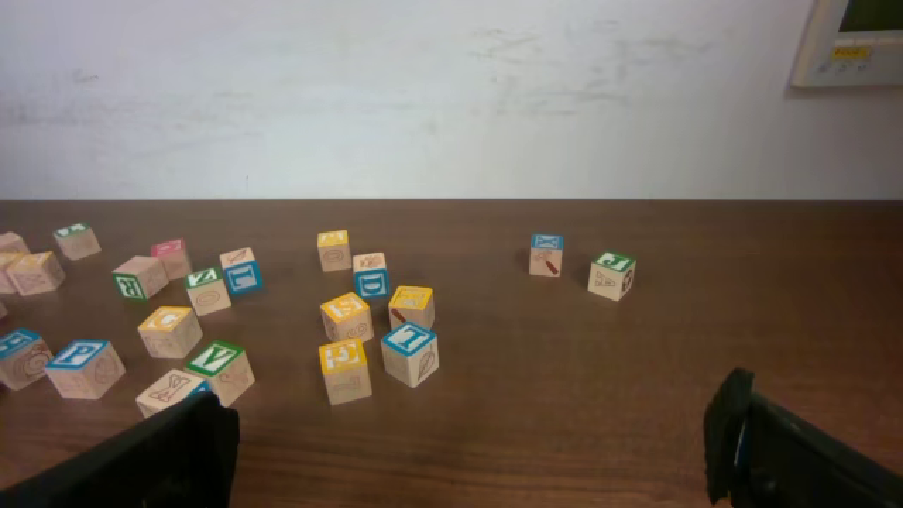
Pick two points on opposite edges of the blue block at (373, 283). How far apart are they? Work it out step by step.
True size ≈ 3.1 cm
Edges: (354, 286), (388, 281)
Size in pixels = √((388 − 354)² + (286 − 281)²) = 34 px
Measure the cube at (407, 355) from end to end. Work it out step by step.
True size ≈ 4.4 cm
Edges: (389, 374), (431, 332)
Size in pixels = √((431 − 389)² + (374 − 332)²) = 59 px
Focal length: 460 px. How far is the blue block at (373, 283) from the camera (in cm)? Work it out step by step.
Distance from the camera = focal length × true size ÷ size in pixels = 460 × 3.1 ÷ 34 = 41.9 cm
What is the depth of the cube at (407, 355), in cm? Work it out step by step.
Distance from the camera = focal length × true size ÷ size in pixels = 460 × 4.4 ÷ 59 = 34.3 cm
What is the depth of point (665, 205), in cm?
59.0
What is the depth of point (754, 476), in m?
0.080
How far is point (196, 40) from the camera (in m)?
0.558
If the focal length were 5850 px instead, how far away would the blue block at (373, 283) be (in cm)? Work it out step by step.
Distance from the camera = focal length × true size ÷ size in pixels = 5850 × 3.1 ÷ 34 = 533.4 cm
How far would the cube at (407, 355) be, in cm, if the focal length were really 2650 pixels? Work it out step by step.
Distance from the camera = focal length × true size ÷ size in pixels = 2650 × 4.4 ÷ 59 = 197.6 cm
